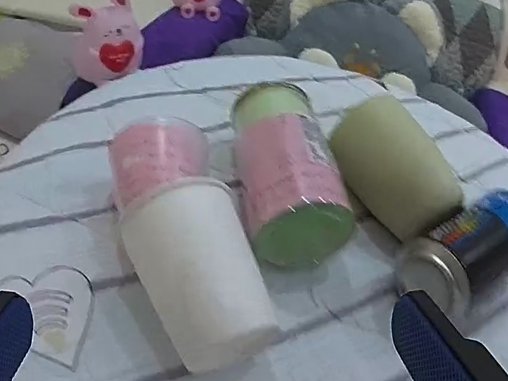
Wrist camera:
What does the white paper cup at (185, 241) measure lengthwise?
about 9.6 centimeters
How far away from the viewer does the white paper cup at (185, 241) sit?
about 21.0 centimeters
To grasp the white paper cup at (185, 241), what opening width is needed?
about 5.6 centimeters
